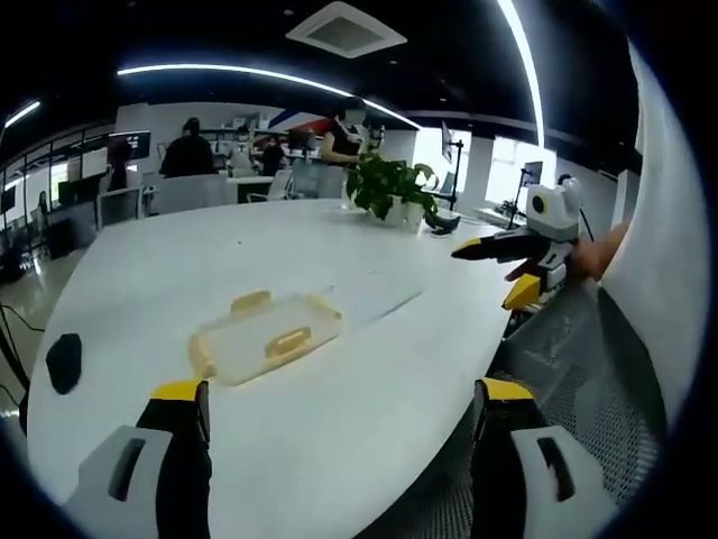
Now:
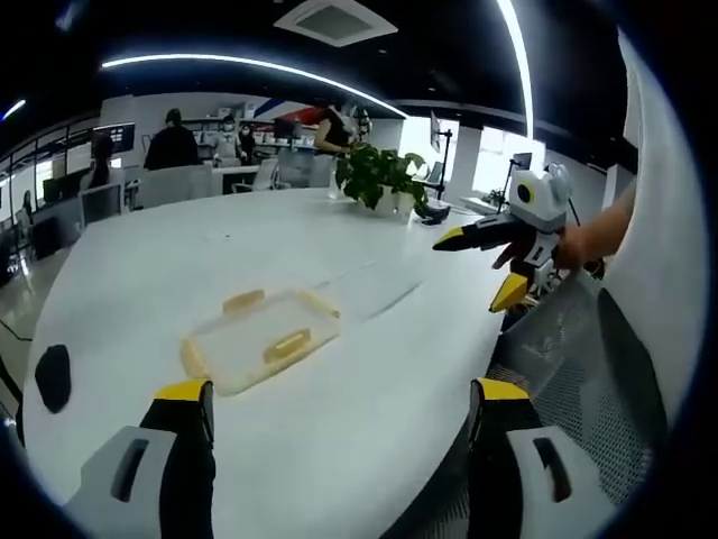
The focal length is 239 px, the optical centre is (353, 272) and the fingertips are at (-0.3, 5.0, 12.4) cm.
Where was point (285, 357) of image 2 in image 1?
[287, 352]
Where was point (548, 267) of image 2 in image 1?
[560, 271]
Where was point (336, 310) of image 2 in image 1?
[338, 312]
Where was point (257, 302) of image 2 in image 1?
[263, 303]
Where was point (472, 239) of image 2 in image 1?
[489, 250]
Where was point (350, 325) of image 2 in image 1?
[353, 326]
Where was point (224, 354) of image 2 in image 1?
[229, 348]
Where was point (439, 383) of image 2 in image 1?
[443, 383]
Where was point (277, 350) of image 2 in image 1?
[278, 346]
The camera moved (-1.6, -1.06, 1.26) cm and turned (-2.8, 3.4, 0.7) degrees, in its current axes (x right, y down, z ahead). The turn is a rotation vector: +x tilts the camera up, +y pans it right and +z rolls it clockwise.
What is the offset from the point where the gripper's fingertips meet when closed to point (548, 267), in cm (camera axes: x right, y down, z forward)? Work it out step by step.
Same point in image 1: (560, 271)
Lens distortion: too large to triangulate
Estimated depth ≈ 20.5 cm
Right of the camera ≈ 22.3 cm
Down from the camera ≈ -0.5 cm
Offset = (right, down, depth) − fingertips = (22.3, -0.5, 20.5) − (-0.3, 5.0, 12.4) = (22.6, -5.5, 8.1) cm
Is that point where the fingertips would close? no
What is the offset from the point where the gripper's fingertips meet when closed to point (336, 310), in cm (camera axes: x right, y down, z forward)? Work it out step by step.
Same point in image 1: (338, 312)
Lens distortion: too large to triangulate
Estimated depth ≈ 31.8 cm
Right of the camera = (x − centre x) × depth / focal length = (336 − 353) × 31.8 / 239 = -2.3 cm
Down from the camera = (y − centre y) × depth / focal length = (310 − 272) × 31.8 / 239 = 5.1 cm
Offset = (right, down, depth) − fingertips = (-2.3, 5.1, 31.8) − (-0.3, 5.0, 12.4) = (-2.0, 0.1, 19.4) cm
Is that point where the fingertips would close? no
